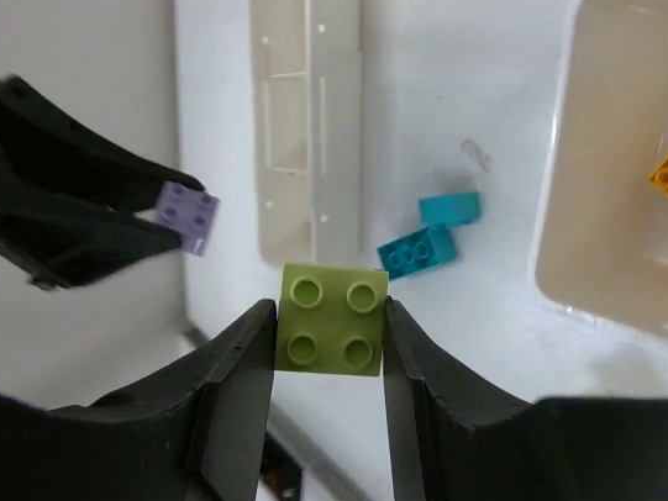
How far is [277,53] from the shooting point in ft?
1.505

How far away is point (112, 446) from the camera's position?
0.156 feet

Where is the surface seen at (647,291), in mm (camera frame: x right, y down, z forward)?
(154, 20, 231)

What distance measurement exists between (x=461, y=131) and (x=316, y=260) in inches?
6.42

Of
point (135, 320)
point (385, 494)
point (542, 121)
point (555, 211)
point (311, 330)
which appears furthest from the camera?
point (135, 320)

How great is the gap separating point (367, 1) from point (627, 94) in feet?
0.827

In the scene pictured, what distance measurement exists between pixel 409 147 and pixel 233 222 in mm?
338

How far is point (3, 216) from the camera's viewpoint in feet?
0.822

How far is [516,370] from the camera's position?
35.1 cm

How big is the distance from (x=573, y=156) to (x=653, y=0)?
0.068 meters

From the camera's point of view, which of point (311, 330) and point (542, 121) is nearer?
point (311, 330)

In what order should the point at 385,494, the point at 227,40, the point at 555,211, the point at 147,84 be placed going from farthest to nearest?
1. the point at 147,84
2. the point at 227,40
3. the point at 385,494
4. the point at 555,211

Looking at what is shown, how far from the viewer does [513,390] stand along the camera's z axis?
1.169 ft

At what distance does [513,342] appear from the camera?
0.350 m

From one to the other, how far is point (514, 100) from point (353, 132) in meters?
0.151

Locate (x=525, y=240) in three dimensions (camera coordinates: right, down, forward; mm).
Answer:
(131, -7, 328)

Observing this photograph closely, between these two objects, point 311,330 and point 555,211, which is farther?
point 555,211

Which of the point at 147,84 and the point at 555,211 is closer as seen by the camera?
the point at 555,211

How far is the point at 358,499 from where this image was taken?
1.784ft

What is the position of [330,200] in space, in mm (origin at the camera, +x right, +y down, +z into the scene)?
(-3, -44, 424)

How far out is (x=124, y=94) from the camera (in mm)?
706

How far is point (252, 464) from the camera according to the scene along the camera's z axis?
0.110 m

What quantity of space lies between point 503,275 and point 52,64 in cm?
63.1
